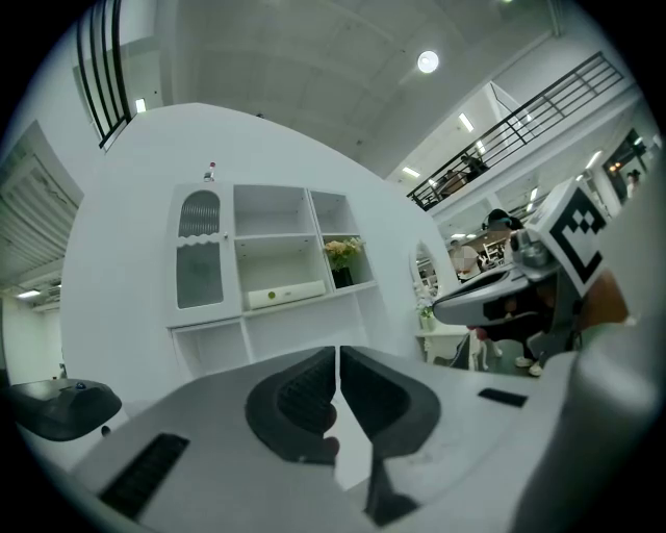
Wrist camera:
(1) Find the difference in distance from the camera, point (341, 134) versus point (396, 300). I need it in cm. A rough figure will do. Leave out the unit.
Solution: 237
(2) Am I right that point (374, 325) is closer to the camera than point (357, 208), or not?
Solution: Yes
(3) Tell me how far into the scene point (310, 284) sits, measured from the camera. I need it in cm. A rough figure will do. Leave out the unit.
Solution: 67
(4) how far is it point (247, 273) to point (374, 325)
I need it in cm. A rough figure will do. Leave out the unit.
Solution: 81
